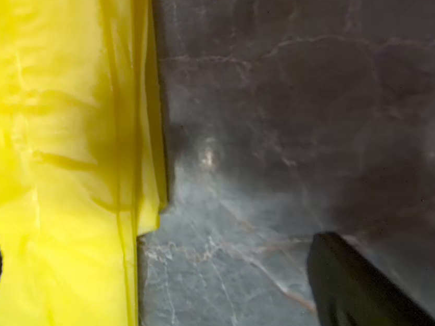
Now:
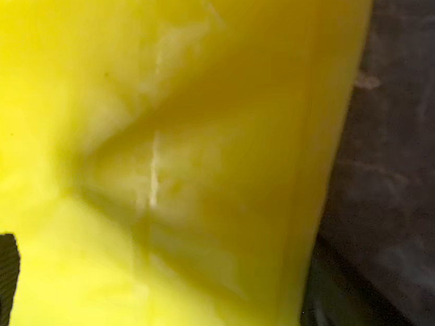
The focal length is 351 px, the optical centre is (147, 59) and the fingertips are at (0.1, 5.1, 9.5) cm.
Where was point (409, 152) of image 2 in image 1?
[250, 42]
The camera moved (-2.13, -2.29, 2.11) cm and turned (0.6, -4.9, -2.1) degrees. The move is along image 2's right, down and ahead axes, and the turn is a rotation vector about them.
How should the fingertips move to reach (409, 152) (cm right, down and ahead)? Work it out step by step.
Match in image 1: (250, 42)
Lens distortion: small
Without the rotation = (250, 42) rotated by (-0.6, 4.9, 2.1) degrees = (284, 50)
Shift in x = 284 - 409 = -125 px
Pixels from centre = 284 - 147 = 137 px
Depth = (focal length × move right - pixels from centre × move ahead) / shift = (351 × (-2.13) - 137 × 2.11) / (-125) = (-747.63 - 289.07) / (-125) = -1036.7 / (-125) = 8.3 cm
Right of the camera = (x - centre x) × depth / focal length = (409 - 147) × 8.3 / 351 = 6.2 cm
Down from the camera = (y - centre y) × depth / focal length = (152 - 59) × 8.3 / 351 = 2.2 cm
From the fingertips = (right, down, depth) - fingertips = (6.2, 2.2, 8.3) - (0.1, 5.1, 9.5) = (6.1, -2.9, -1.2) cm
Between the fingers? no
